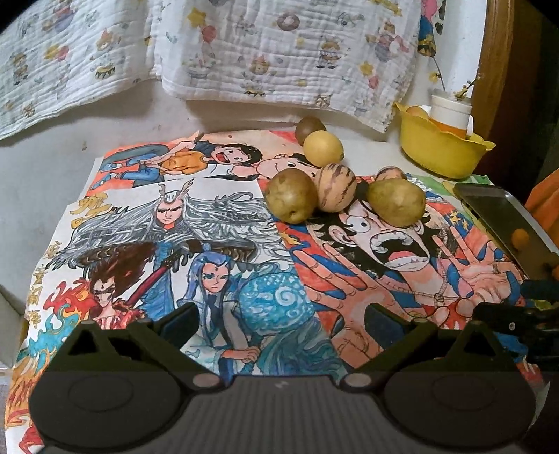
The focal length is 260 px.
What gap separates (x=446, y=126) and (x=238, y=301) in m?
0.45

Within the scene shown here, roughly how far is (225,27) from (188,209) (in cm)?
26.9

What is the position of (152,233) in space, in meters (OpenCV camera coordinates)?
(-0.126, -0.008, 0.229)

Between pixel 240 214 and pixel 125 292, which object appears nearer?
pixel 125 292

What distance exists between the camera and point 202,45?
0.26 metres

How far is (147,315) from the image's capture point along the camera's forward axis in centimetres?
16.6

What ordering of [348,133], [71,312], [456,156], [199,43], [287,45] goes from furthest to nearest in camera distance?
[348,133] → [456,156] → [287,45] → [199,43] → [71,312]

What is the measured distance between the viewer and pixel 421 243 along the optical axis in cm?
26.4

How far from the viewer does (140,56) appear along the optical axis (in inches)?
10.54

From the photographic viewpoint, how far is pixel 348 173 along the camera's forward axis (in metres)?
0.26

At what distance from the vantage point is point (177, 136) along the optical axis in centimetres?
39.5

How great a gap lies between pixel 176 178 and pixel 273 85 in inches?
8.53

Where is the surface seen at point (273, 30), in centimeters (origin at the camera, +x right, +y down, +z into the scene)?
(-1.3, -32.4, 29.8)

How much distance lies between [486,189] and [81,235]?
64.7 centimetres

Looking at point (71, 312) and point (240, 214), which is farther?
point (240, 214)

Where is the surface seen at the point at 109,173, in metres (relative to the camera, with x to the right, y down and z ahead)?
(-0.251, -0.101, 0.307)

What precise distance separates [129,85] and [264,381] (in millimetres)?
421

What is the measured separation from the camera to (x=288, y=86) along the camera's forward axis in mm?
370

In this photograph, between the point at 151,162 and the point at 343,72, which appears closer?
the point at 151,162

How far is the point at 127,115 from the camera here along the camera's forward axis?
338 mm

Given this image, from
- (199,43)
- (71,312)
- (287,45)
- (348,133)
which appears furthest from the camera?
(348,133)

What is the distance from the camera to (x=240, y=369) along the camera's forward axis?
0.15m

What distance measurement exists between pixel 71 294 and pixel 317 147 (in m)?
0.34
